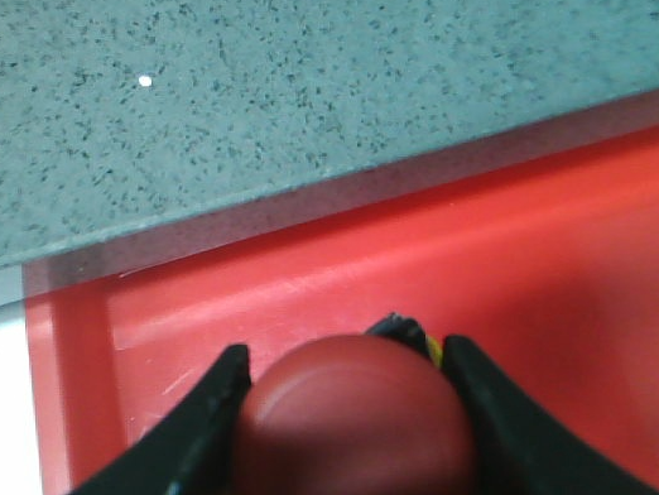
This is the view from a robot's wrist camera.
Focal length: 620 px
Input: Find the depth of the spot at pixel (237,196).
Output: 202 mm.
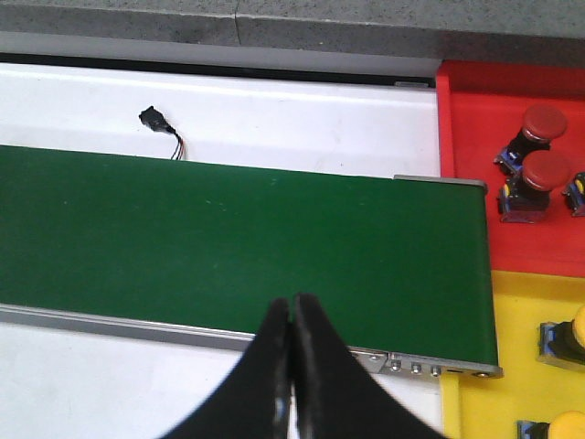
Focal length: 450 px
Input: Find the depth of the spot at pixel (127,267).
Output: 369 mm.
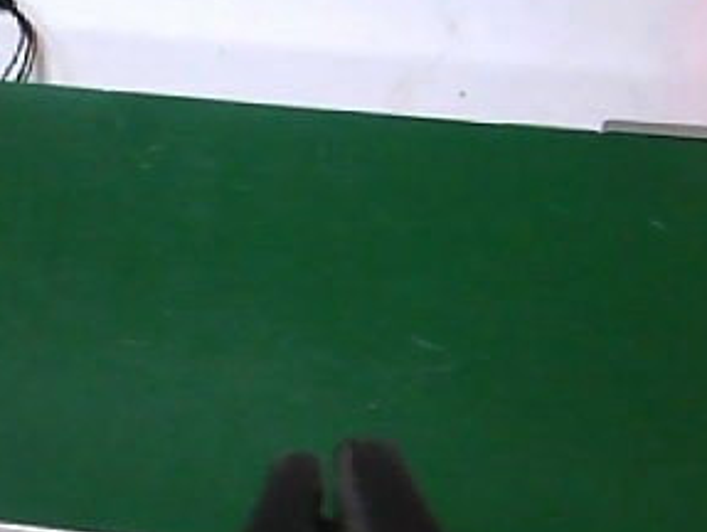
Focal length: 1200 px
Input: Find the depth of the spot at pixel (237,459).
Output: 350 mm.
